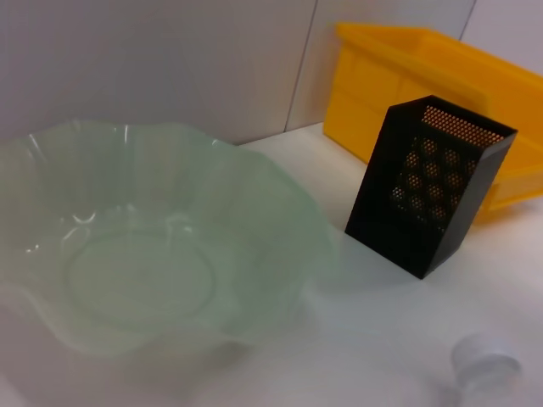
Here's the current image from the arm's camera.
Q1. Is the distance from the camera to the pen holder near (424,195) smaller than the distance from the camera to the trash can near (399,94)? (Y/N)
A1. Y

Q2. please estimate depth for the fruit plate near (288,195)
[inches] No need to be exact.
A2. 14 in

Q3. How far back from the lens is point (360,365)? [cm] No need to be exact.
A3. 30 cm

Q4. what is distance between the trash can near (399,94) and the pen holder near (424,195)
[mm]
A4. 146 mm

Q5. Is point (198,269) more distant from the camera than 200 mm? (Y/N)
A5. Y

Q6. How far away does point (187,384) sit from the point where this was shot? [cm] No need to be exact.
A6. 27 cm

